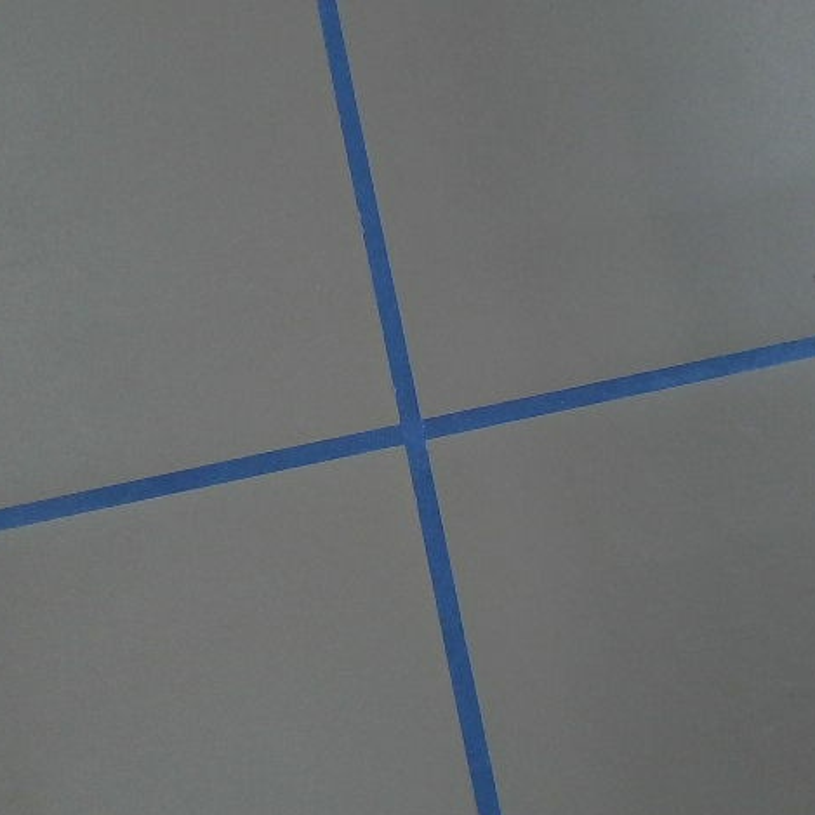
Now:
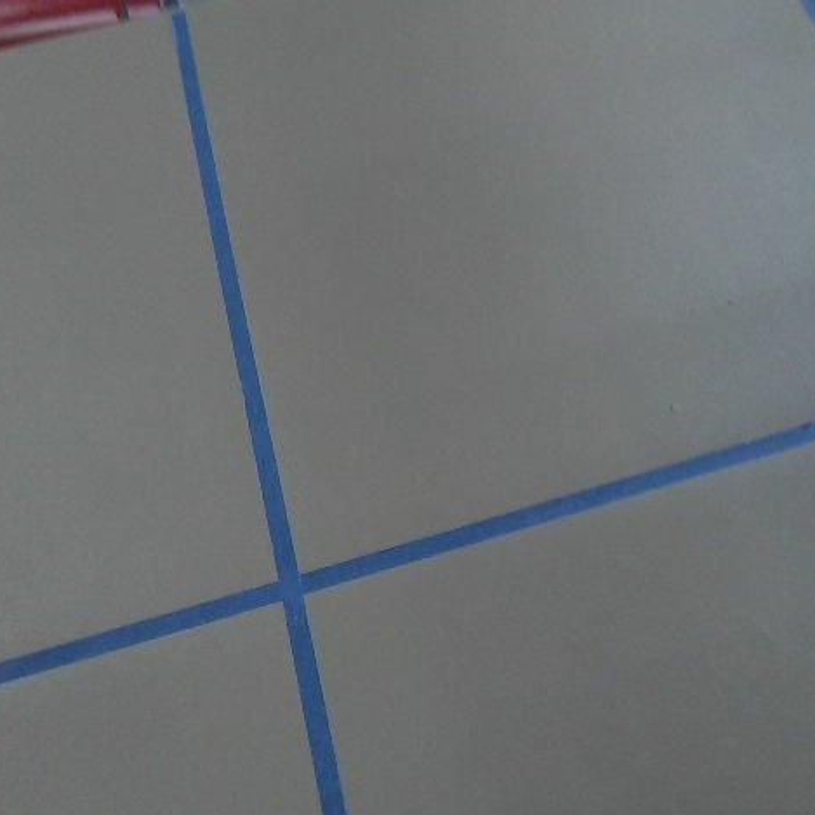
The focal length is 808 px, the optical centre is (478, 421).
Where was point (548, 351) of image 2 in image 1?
[689, 201]
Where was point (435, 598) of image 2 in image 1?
[556, 454]
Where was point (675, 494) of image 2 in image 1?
[807, 369]
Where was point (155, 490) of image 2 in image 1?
[272, 321]
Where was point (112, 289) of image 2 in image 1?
[214, 87]
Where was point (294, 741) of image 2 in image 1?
[417, 578]
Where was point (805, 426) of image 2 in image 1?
out of view
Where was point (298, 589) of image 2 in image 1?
[420, 435]
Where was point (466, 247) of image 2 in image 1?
[607, 69]
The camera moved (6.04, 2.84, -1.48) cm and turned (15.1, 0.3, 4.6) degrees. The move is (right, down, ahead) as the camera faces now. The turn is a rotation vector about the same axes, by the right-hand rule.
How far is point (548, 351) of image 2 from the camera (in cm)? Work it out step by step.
Match in image 1: (689, 201)
Lens distortion: small
Corrected for the turn = (689, 201) rotated by (-15.1, -0.3, -4.6) degrees = (667, 404)
Parallax in x = 667 - 548 = 119 px
Pixels from centre = 667 - 478 = 189 px
Depth = (focal length × move right - pixels from centre × move ahead) / parallax = (808 × 6.04 - 189 × (-1.48)) / 119 = (4880.32 - (-279.72)) / 119 = 5160.04 / 119 = 43.4 cm
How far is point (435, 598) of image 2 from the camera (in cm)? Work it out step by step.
Match in image 1: (556, 454)
Lens distortion: small
Corrected for the turn = (556, 454) rotated by (-15.1, -0.3, -4.6) degrees = (567, 668)
Parallax in x = 567 - 435 = 132 px
Pixels from centre = 567 - 478 = 89 px
Depth = (focal length × move right - pixels from centre × move ahead) / parallax = (808 × 6.04 - 89 × (-1.48)) / 132 = (4880.32 - (-131.72)) / 132 = 5012.04 / 132 = 38.0 cm
